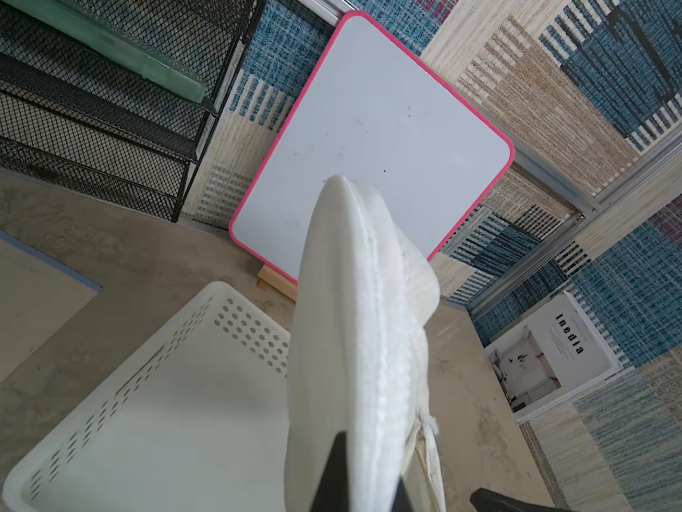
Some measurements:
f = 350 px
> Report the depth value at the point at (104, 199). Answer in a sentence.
The point at (104, 199) appears at a camera distance of 0.511 meters.
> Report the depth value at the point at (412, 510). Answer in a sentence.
The point at (412, 510) appears at a camera distance of 0.067 meters.
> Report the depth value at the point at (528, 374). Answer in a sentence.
The point at (528, 374) appears at a camera distance of 0.795 meters.
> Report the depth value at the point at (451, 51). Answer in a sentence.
The point at (451, 51) appears at a camera distance of 0.483 meters.
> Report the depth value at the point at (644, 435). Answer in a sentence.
The point at (644, 435) appears at a camera distance of 0.607 meters.
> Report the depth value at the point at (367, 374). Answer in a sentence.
The point at (367, 374) appears at a camera distance of 0.075 meters.
